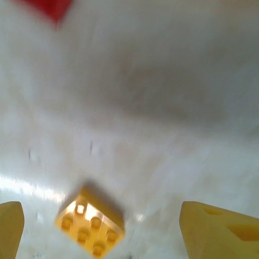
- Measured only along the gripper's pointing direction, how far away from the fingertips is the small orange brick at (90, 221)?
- About 4.6 cm, forward only.
